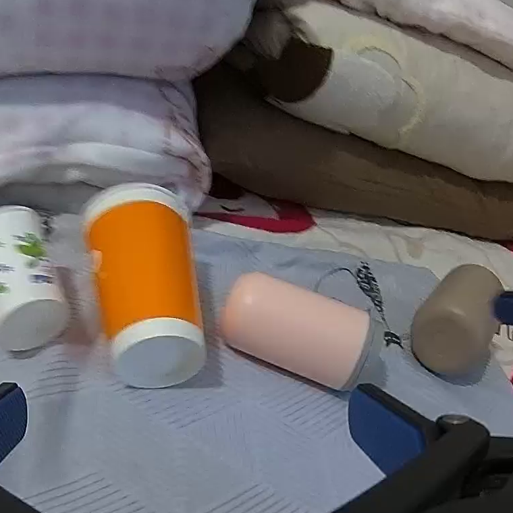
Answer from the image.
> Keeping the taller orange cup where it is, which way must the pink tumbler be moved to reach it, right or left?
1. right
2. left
2
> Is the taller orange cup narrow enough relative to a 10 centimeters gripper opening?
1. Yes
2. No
1
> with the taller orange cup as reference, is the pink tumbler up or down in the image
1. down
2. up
1
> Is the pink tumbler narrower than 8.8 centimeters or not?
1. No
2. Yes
2
